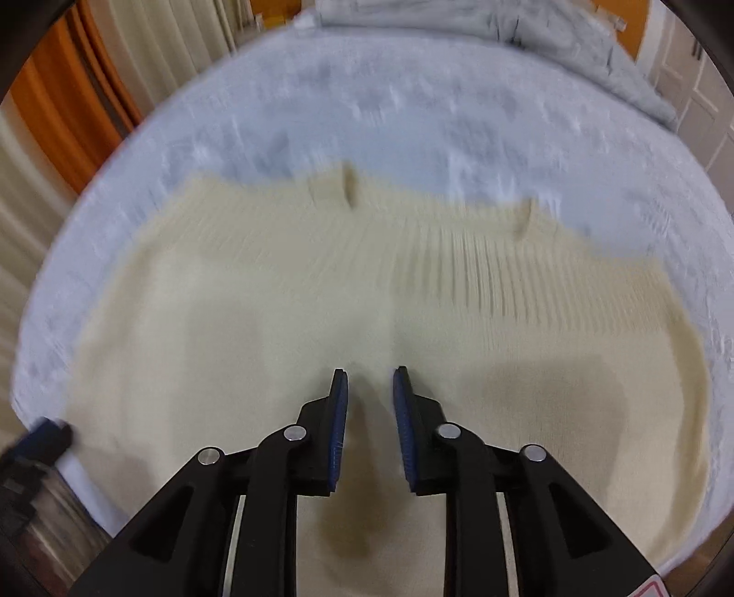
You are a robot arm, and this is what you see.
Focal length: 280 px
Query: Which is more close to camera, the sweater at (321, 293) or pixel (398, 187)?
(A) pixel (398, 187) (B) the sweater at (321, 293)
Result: (B)
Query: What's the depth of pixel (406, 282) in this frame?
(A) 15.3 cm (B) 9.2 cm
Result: (A)
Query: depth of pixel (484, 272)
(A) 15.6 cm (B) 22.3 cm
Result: (A)
